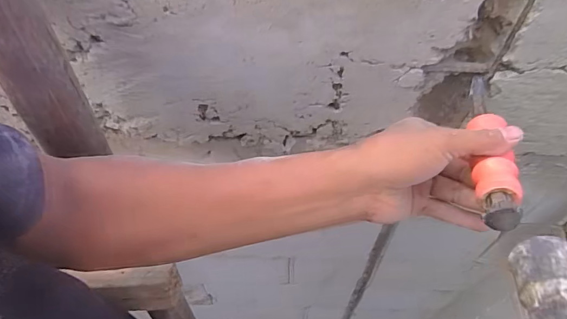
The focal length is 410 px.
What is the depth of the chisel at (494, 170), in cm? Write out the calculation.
Opposite edges: (473, 76), (511, 230)
True size ~ 13.3 cm
Size in the image = sqrt((511 - 473)**2 + (230 - 76)**2) = 159 px
Depth = focal length * true size / size in the image = 410 * 13.3 / 159 = 34.3 cm
